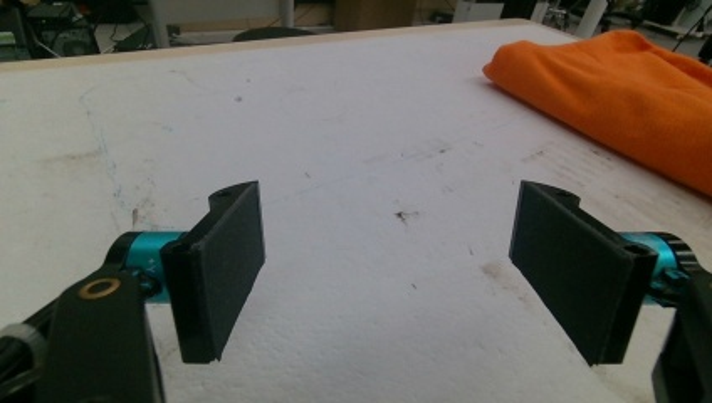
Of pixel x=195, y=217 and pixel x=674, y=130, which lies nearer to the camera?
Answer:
pixel x=195, y=217
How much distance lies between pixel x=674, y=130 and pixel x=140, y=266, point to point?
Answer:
31.3cm
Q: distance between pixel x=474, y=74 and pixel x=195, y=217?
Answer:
30.5cm
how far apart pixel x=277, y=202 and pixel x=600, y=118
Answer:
24.9cm
